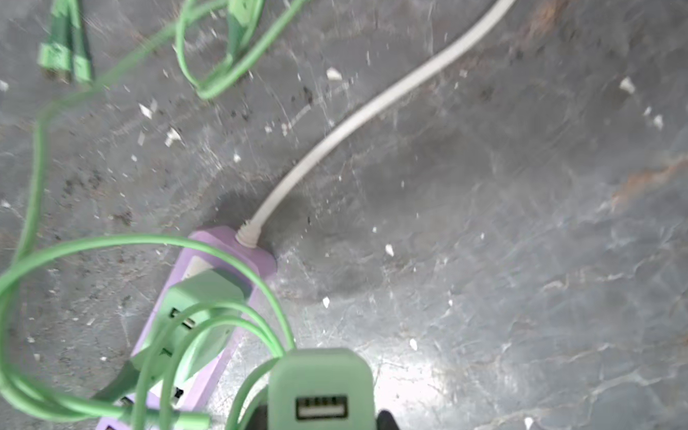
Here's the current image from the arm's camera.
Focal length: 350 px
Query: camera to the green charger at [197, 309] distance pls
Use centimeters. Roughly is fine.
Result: 14 cm
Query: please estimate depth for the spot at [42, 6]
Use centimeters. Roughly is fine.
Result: 23 cm
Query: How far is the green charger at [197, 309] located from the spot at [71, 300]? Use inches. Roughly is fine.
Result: 6 in
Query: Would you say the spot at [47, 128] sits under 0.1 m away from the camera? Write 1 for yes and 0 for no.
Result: 0
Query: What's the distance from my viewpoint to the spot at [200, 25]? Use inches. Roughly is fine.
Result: 9 in
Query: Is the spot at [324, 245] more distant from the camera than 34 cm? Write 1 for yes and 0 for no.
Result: 0
